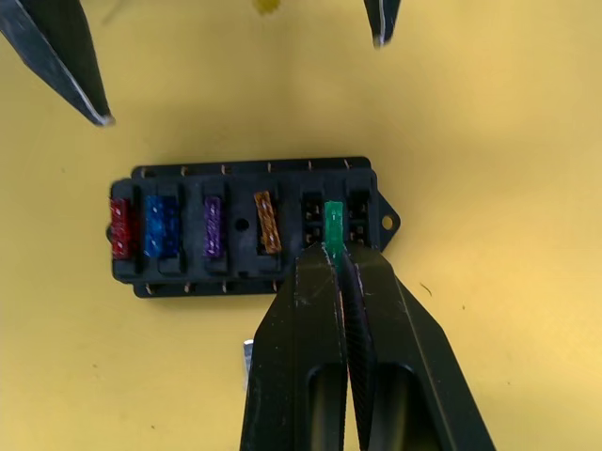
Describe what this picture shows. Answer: A dark gripper holds a small green piece at a black fuse holder containing several colorful fuses, on a yellow surface.
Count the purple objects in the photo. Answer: There is one purple object.
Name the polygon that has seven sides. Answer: A heptagon
Work out how far the green fuse @ column 331, row 224 is from the camera's viewpoint. (Unit: millimetres) A rough figure will do. Answer: 104 mm
